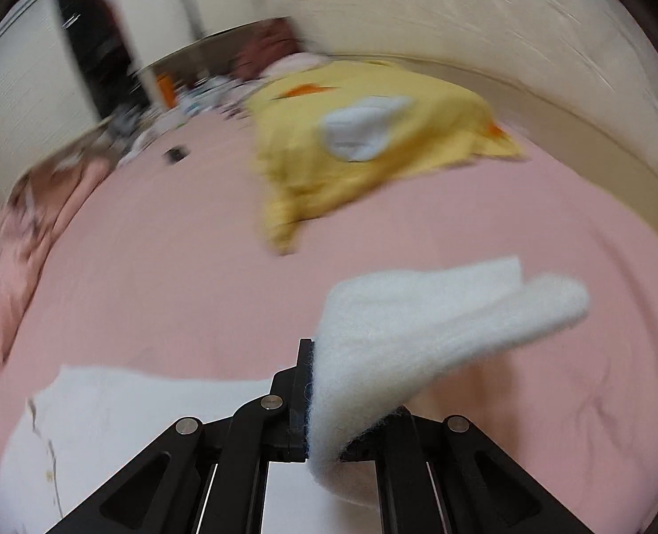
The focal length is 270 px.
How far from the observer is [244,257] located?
0.320 meters

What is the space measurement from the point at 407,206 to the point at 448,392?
8.16 inches

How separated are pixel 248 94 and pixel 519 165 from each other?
2.626 ft

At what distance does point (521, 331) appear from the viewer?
61 mm

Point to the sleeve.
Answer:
(431, 319)

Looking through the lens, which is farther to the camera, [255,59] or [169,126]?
[169,126]

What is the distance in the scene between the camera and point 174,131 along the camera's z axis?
101.9cm

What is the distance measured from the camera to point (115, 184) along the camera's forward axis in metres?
0.757

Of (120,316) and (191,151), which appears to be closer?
(120,316)

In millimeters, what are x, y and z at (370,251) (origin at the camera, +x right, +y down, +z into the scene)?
(42, -16, 275)

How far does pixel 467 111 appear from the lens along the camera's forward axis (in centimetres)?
30.6

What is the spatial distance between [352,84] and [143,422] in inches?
21.07

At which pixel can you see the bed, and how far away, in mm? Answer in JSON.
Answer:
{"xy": [151, 292], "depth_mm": 317}

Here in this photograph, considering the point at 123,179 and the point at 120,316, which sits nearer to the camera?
the point at 120,316

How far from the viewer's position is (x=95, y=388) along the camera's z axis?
214mm

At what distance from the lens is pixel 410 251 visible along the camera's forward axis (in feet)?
0.850

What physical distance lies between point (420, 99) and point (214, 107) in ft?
3.927

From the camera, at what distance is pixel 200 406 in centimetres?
19.0

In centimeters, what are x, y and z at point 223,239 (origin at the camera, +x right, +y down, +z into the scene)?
(-14.3, -3.9, 35.4)
